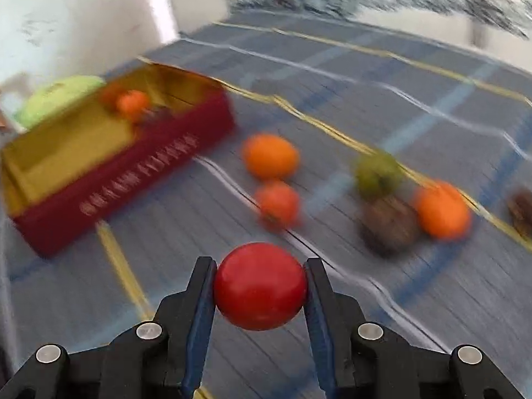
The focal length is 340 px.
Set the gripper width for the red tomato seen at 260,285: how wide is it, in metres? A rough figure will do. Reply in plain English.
Close to 0.03 metres.
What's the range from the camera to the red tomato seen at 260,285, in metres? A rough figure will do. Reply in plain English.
0.10 metres from the camera.
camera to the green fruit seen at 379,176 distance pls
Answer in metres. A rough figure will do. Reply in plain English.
I'd say 0.22 metres.
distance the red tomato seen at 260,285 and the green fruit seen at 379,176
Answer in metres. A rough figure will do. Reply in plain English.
They're about 0.15 metres apart.
